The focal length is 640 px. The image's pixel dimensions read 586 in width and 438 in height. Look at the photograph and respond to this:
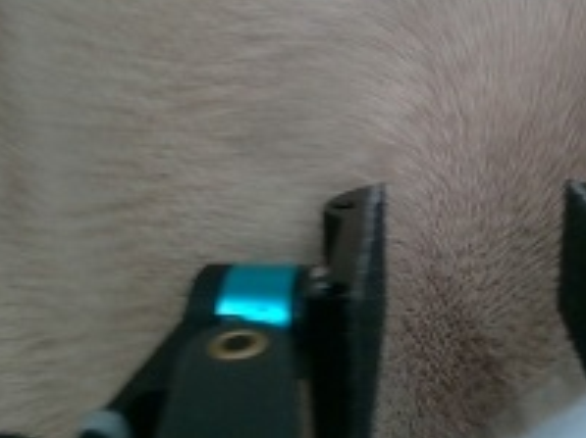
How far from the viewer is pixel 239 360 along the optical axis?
6.9 cm

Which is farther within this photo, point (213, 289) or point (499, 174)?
point (499, 174)

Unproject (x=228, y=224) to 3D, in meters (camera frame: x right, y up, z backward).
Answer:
(-0.012, -0.001, -0.132)

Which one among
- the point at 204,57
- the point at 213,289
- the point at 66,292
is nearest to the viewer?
the point at 213,289

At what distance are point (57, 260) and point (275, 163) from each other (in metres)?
0.05

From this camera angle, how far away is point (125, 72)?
0.16m

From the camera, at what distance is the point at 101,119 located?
0.503 ft

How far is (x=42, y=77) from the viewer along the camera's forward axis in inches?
6.59

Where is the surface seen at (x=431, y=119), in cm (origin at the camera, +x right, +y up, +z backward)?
(2.9, 2.1, -13.0)

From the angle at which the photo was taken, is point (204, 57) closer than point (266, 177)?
No

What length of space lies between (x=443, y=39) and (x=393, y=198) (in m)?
0.04

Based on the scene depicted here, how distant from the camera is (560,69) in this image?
0.13m

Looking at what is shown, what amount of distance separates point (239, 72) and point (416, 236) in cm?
6.1

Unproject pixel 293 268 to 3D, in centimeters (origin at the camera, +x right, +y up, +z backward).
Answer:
(0.0, -0.6, -8.3)

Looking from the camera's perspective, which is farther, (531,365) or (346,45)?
(346,45)

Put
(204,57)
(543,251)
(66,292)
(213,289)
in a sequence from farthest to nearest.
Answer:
1. (204,57)
2. (66,292)
3. (543,251)
4. (213,289)

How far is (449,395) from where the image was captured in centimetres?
10.0

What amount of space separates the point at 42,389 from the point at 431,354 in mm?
70

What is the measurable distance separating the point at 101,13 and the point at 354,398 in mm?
134

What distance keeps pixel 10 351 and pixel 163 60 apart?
0.07 metres

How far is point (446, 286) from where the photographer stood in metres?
0.11

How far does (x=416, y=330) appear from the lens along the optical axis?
107 mm

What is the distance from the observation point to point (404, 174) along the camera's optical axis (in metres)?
0.12
